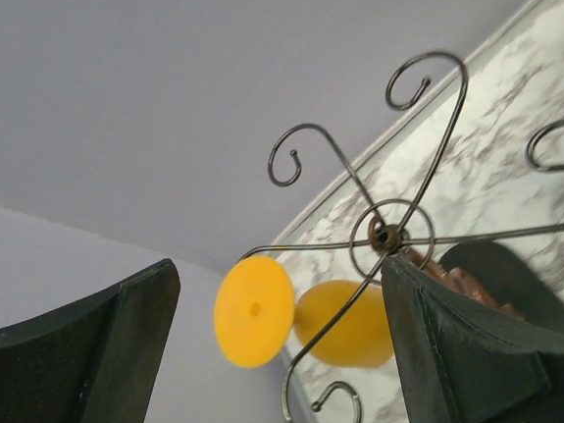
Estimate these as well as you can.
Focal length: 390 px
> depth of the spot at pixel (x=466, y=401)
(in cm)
7.7
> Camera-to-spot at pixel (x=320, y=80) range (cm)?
57.0
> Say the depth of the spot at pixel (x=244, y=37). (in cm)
49.1
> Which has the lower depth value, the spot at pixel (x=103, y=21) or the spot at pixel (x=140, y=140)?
spot at pixel (x=103, y=21)
